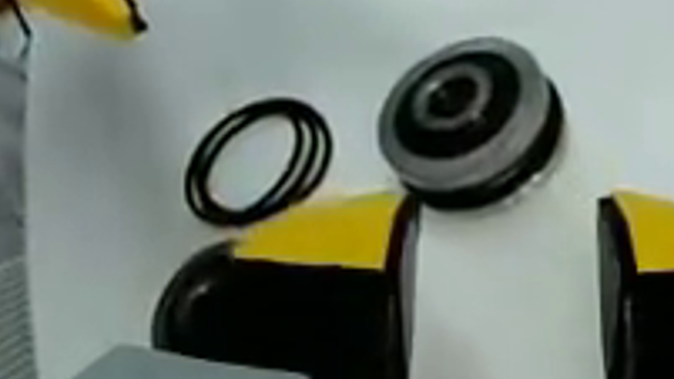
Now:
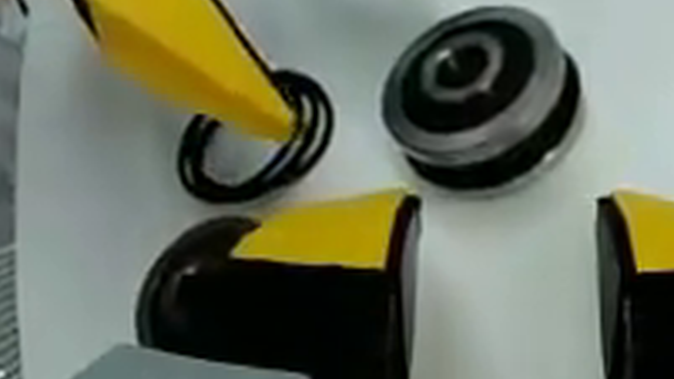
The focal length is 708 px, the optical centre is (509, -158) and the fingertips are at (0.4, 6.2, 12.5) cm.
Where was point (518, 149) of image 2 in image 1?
[506, 172]
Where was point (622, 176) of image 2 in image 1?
[618, 181]
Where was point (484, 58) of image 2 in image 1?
[473, 89]
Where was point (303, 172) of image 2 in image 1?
[305, 195]
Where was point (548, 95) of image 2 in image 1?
[533, 122]
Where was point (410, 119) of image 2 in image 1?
[404, 145]
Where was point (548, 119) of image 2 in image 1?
[534, 143]
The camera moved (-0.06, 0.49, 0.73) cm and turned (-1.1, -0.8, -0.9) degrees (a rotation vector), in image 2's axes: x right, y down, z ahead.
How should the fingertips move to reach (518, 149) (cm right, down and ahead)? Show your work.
In image 1: (506, 172)
Lens distortion: too large to triangulate
Depth ≈ 13.2 cm
Right of the camera ≈ 0.2 cm
Down from the camera ≈ 6.1 cm
Offset = (right, down, depth) − fingertips = (0.2, 6.1, 13.2) − (0.4, 6.2, 12.5) = (-0.2, -0.1, 0.7) cm
Between the fingers? maybe
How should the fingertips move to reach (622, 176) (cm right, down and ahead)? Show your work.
In image 1: (618, 181)
Lens distortion: too large to triangulate
Depth ≈ 13.2 cm
Right of the camera ≈ 2.3 cm
Down from the camera ≈ 6.8 cm
Offset = (right, down, depth) − fingertips = (2.3, 6.8, 13.2) − (0.4, 6.2, 12.5) = (1.9, 0.6, 0.7) cm
Between the fingers? maybe
